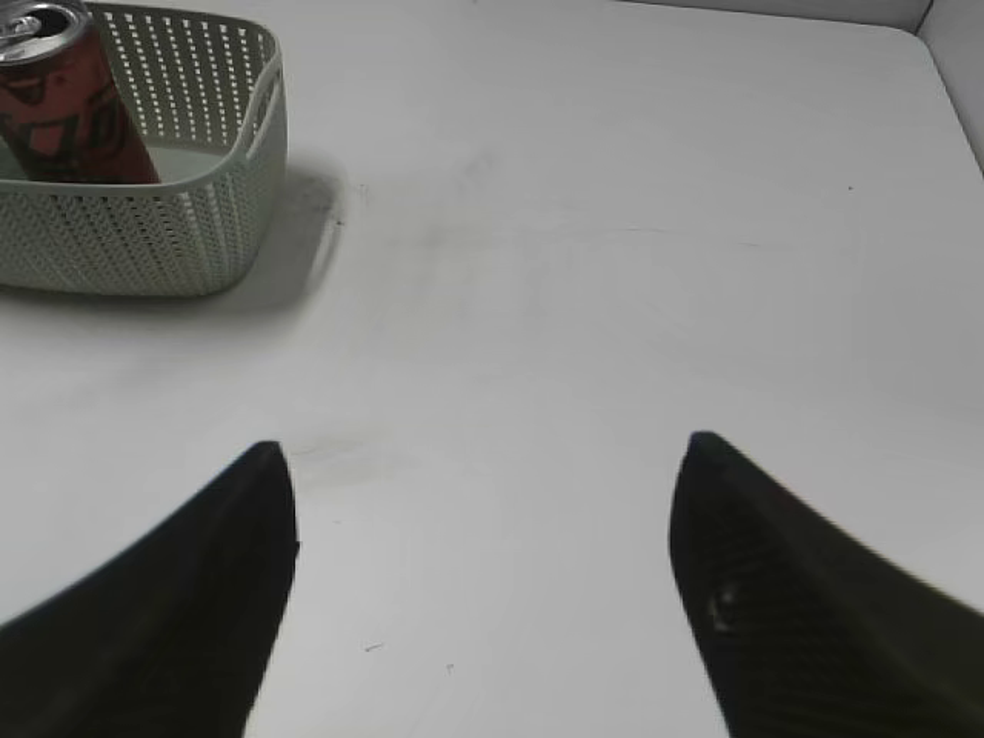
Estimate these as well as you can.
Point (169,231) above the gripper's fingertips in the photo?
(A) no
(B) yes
(B)

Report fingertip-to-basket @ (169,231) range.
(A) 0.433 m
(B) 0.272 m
(B)

